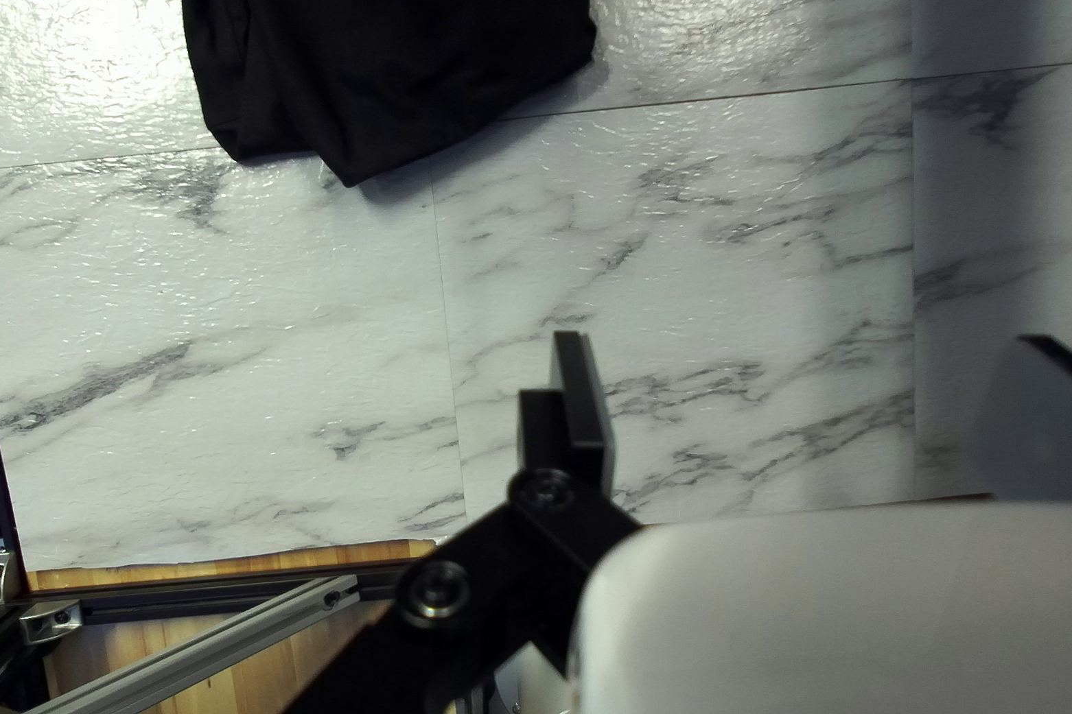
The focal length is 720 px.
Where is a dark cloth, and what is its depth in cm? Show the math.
Pixel: (361, 66)
Edge pixels: (195, 79), (558, 79)
Apparent size = 558 - 195 = 363 px
Real size ≈ 22.3 cm
Depth = focal length · real size / apparent size = 720 · 22.3 / 363 = 44.2 cm
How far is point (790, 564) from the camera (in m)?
0.07
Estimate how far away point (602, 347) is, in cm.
47.7
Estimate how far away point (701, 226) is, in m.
0.47
